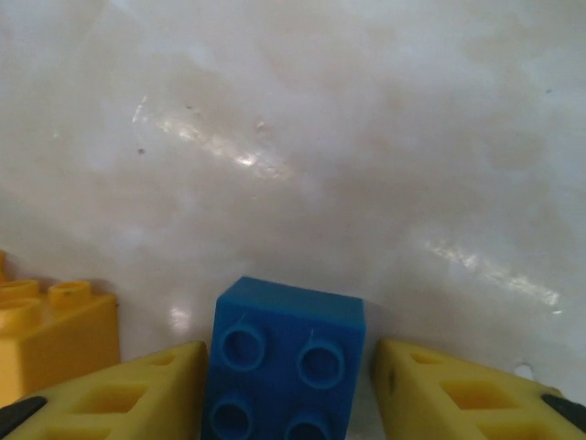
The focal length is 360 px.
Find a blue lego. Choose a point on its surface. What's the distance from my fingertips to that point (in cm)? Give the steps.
Where the fingertips would meet: at (295, 360), depth ~ 9.3 cm
Blue lego: at (287, 343), depth ~ 7.8 cm
Forward = object depth - fingertip depth = 7.8 - 9.3 = -1.5 cm
Right of the fingertips ~ -0.2 cm
Down from the fingertips ~ -1.0 cm
Distance = sqrt(forward**2 + right**2 + down**2) = sqrt((-1.5)**2 + (-0.2)**2 + (-1.0)**2) = 1.8 cm
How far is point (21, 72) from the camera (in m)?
0.099
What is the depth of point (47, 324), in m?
0.077
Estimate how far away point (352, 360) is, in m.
0.077
